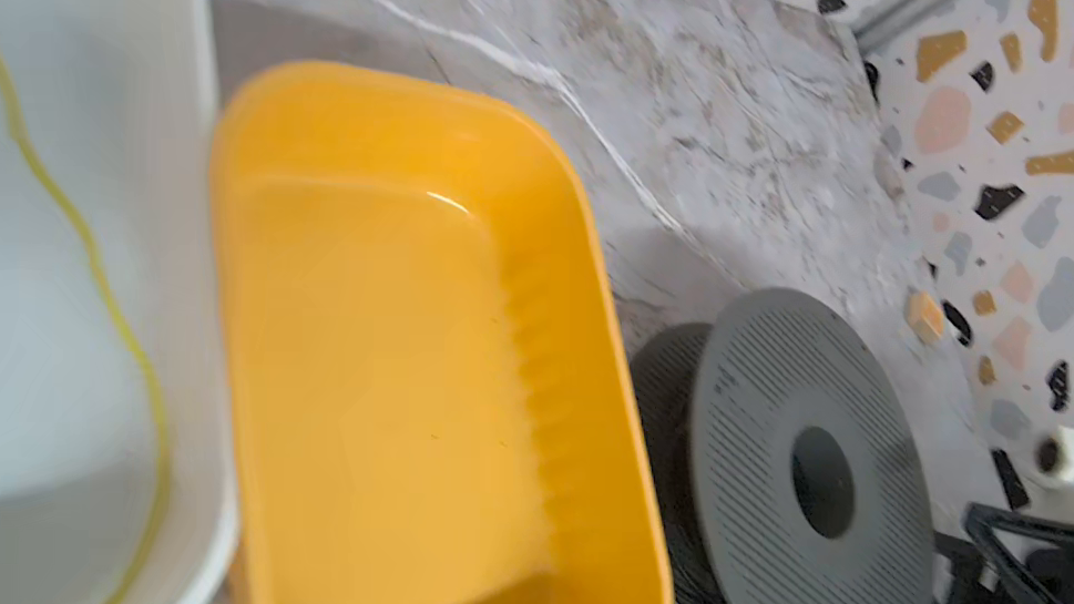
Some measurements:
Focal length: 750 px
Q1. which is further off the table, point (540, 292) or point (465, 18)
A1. Point (540, 292).

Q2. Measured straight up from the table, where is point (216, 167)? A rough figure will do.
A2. 7 centimetres.

